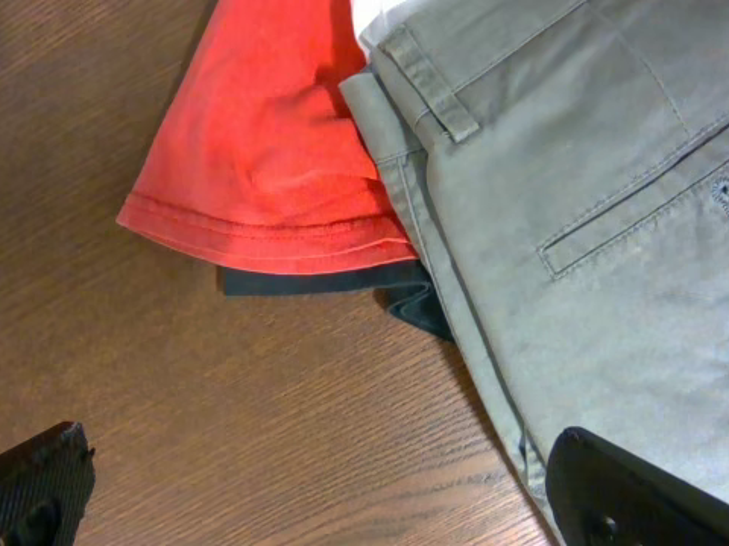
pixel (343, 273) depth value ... 0.22 m.
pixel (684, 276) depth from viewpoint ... 0.20 m.
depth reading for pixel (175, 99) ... 0.21 m.
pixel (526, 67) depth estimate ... 0.19 m.
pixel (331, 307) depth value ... 0.22 m.
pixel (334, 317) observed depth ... 0.22 m.
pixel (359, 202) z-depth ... 0.22 m.
